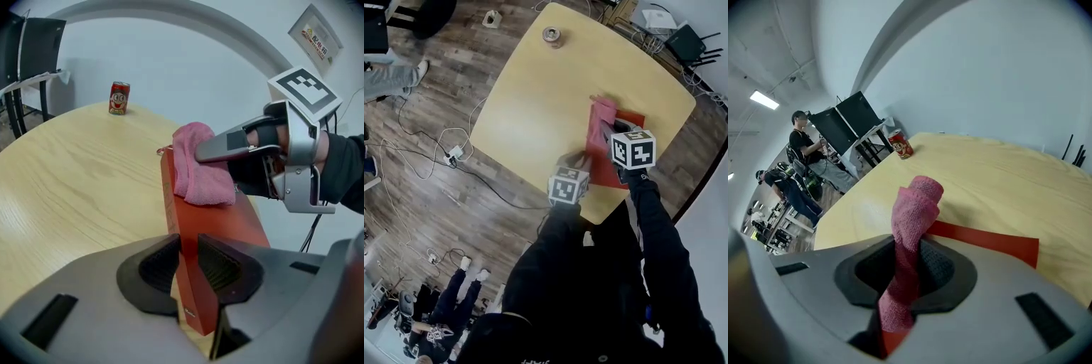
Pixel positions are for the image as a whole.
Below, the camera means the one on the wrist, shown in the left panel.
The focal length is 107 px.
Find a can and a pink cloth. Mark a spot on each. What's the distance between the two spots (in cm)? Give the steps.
Can: pixel (119, 97), depth ≈ 21.4 cm
Pink cloth: pixel (200, 171), depth ≈ 14.0 cm
Difference in the image plane ≈ 28.5 cm
Depth difference = 21.4 − 14.0 = 7.4 cm
Distance = √(difference in the image plane² + depth difference²) = √(28.5² + 7.4²) = 29.4 cm
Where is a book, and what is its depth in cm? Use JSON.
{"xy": [219, 217], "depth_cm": 14.3}
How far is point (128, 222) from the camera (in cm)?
11.5
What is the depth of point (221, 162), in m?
0.143
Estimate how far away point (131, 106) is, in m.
0.318
